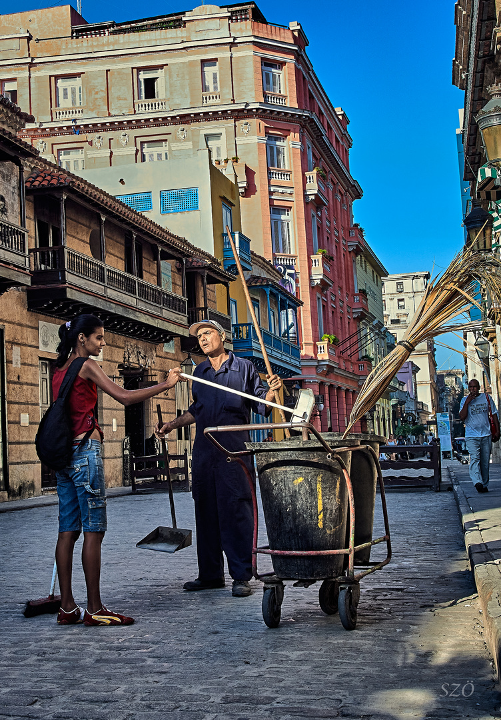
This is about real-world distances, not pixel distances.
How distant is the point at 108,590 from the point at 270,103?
35527mm

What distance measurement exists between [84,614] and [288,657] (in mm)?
1512

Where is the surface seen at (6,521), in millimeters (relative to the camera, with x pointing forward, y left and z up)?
(12453, 3868, -2559)

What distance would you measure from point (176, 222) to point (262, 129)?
1000 centimetres

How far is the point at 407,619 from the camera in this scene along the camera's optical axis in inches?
178

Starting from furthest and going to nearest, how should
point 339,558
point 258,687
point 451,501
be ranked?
point 451,501, point 339,558, point 258,687

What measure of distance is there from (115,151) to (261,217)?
7.65 m

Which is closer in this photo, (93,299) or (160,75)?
(93,299)

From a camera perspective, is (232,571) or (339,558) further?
(232,571)

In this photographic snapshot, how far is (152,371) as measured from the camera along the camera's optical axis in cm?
2477

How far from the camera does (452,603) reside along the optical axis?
4.86m

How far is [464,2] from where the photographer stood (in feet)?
50.9

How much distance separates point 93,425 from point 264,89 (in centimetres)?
3700

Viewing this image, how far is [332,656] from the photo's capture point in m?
3.79

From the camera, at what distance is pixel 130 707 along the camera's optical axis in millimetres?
3178

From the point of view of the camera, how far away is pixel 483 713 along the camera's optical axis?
2.93 meters

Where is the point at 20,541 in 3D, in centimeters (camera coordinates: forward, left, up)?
(952, 278, -219)

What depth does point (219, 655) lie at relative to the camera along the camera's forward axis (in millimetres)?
3916

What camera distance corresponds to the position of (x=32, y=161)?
1911 centimetres

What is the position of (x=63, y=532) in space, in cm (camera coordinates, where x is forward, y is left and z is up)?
(479, 114, -105)

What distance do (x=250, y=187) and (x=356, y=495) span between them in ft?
114

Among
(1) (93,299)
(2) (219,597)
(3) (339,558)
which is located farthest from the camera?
(1) (93,299)

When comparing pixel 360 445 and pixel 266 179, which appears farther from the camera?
pixel 266 179
